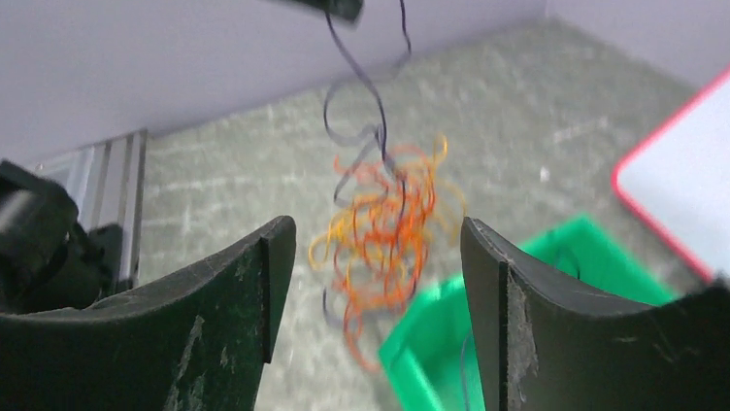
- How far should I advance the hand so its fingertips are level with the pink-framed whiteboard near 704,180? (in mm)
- 148 millimetres
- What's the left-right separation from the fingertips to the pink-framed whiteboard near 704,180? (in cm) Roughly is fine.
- 27 centimetres to the right
